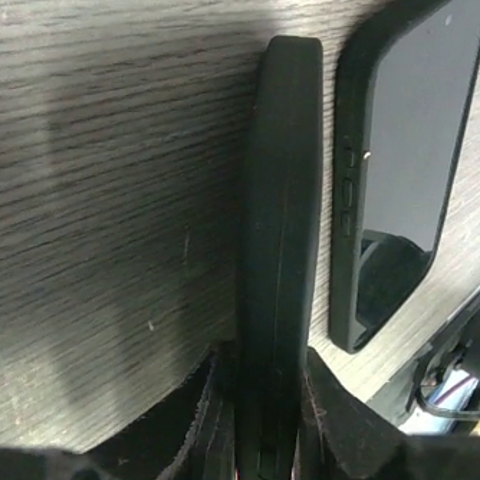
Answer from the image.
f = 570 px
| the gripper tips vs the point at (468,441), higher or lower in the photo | Higher. |
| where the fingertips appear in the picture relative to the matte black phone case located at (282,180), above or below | Below. |
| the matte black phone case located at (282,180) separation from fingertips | 68mm. |
